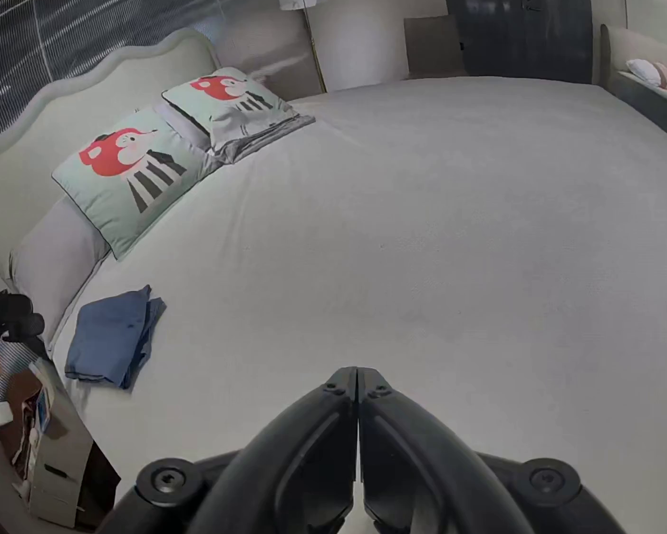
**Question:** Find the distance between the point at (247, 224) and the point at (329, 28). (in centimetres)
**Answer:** around 267.3 centimetres

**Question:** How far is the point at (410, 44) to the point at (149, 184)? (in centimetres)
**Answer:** around 181.6 centimetres

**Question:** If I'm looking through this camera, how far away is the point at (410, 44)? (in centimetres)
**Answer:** around 137.9 centimetres

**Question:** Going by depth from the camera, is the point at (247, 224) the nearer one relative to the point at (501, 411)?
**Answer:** no

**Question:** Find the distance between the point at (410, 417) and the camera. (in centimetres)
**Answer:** around 7.3 centimetres

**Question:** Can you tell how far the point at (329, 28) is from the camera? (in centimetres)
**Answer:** around 194.2 centimetres

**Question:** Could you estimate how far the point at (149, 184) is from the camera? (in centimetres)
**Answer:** around 59.6 centimetres

